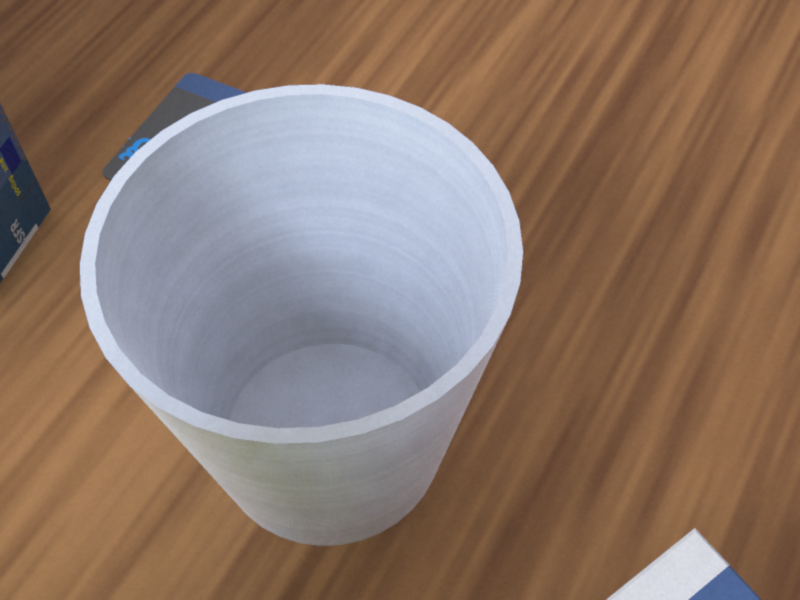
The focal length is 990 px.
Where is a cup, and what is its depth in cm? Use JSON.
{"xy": [306, 297], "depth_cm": 27.3}
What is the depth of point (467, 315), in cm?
23.4
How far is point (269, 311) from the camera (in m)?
0.272
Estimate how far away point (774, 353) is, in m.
0.292
